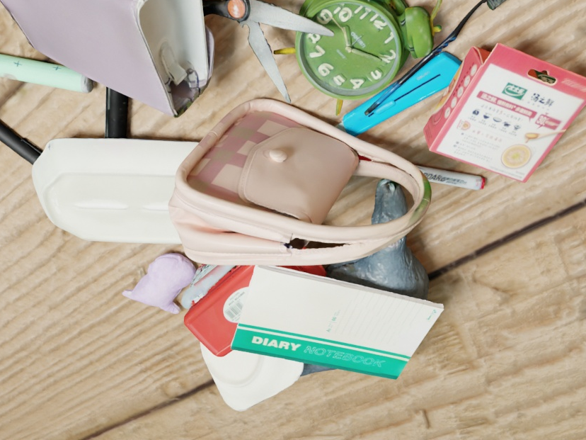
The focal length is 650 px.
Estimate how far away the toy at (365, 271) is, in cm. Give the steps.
Endpoints: (406, 201), (301, 374)
Actual size ≈ 24.4 cm
Size in the image = √((406 − 301)² + (374 − 201)²) = 202 px
Distance from the camera = focal length × actual size / size in the image = 650 × 24.4 / 202 = 78.5 cm
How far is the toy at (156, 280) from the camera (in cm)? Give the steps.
Endpoints: (174, 252), (152, 306)
Actual size ≈ 7.9 cm
Size in the image = √((174 − 152)² + (306 − 252)²) = 58 px
Distance from the camera = focal length × actual size / size in the image = 650 × 7.9 / 58 = 88.5 cm
